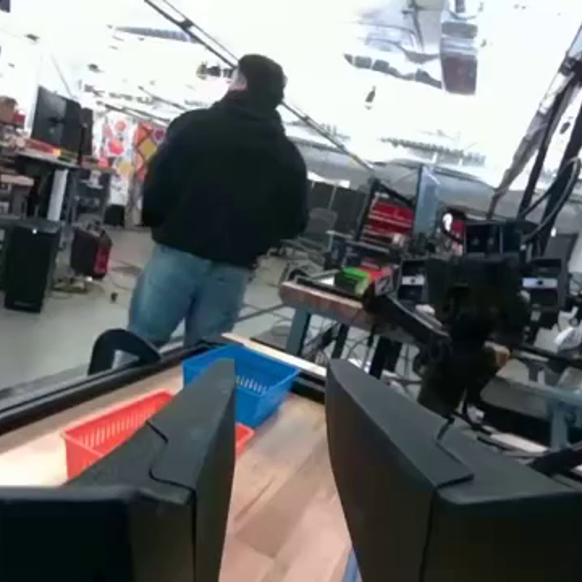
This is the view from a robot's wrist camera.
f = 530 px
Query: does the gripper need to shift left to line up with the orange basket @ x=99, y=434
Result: Yes.
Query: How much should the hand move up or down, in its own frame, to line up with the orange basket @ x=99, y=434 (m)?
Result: 0.218 down
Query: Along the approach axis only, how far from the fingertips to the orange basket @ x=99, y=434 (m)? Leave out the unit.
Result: 0.296
